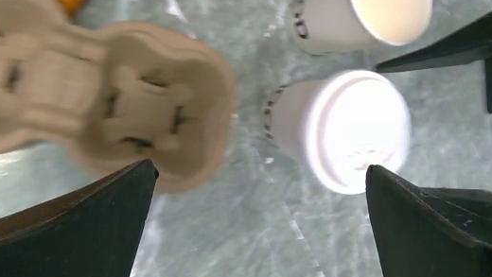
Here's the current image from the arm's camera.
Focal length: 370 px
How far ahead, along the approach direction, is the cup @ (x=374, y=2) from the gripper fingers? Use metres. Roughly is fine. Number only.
0.19
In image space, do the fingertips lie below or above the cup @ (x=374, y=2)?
below
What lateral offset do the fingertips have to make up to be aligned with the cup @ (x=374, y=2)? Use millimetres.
85 right
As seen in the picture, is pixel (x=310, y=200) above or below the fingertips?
below
